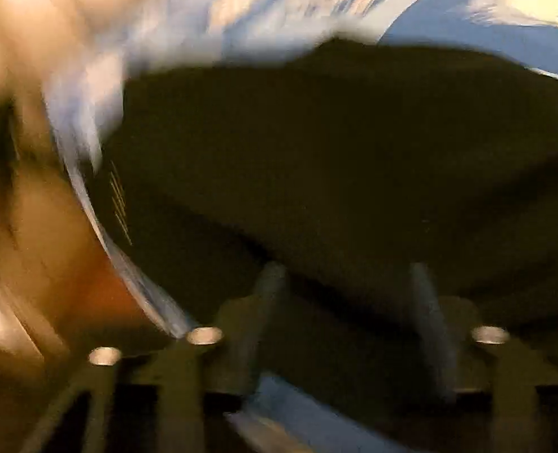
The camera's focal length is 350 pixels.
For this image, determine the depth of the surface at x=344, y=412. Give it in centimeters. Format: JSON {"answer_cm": 14.2}
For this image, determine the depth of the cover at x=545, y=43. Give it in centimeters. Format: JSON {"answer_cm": 18.6}
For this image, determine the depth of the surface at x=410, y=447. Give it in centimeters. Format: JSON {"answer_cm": 12.0}
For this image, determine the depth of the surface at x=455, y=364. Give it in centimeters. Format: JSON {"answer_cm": 6.5}
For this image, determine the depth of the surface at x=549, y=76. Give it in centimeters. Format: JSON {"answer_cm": 16.8}
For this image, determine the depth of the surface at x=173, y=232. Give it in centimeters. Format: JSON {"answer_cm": 25.3}
